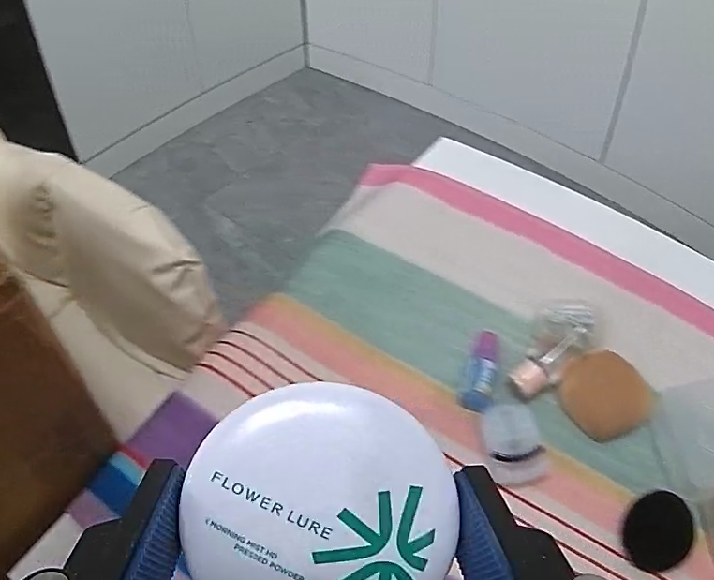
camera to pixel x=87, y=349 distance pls Approximately 450mm.
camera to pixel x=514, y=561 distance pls Approximately 82mm.
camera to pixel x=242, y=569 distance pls Approximately 98mm.
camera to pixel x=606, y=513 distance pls Approximately 314mm.
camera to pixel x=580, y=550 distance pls Approximately 300mm.
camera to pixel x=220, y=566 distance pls Approximately 99mm.
